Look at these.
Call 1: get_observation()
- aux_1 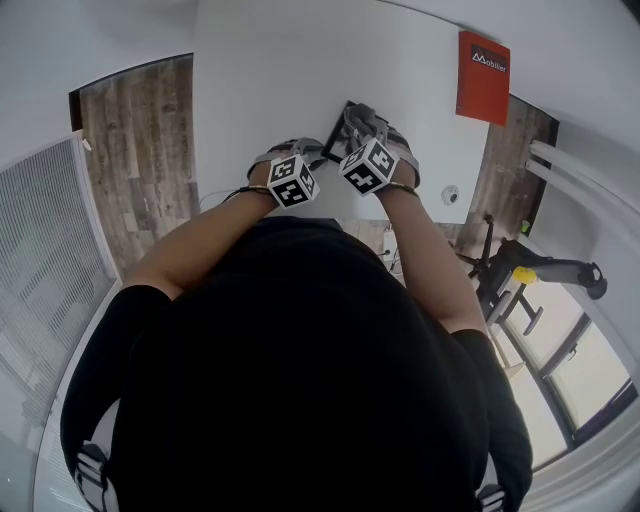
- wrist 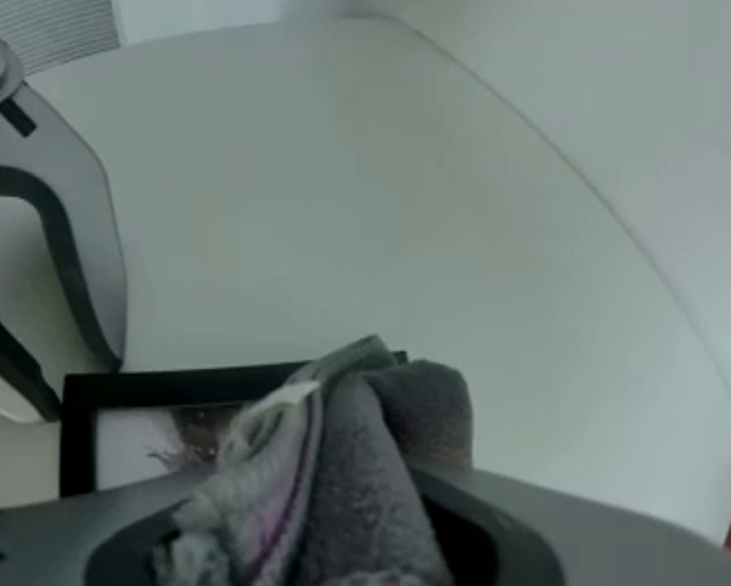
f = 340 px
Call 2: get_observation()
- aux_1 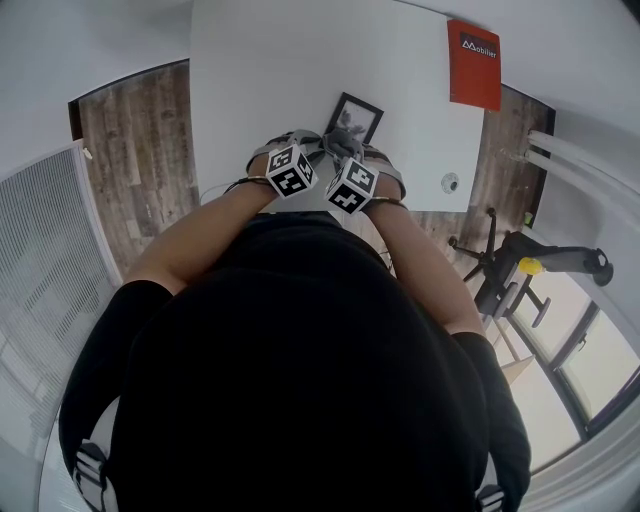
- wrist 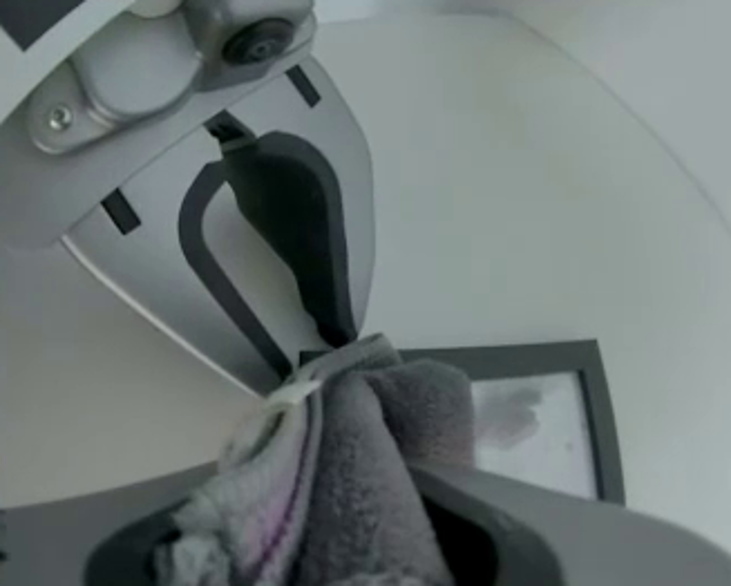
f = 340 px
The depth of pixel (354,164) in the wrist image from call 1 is 23 centimeters.
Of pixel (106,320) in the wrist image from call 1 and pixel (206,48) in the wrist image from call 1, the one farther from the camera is pixel (206,48) in the wrist image from call 1.
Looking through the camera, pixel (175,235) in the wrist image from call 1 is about 17 centimeters away.
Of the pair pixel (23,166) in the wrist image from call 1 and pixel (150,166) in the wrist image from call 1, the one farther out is pixel (150,166) in the wrist image from call 1.
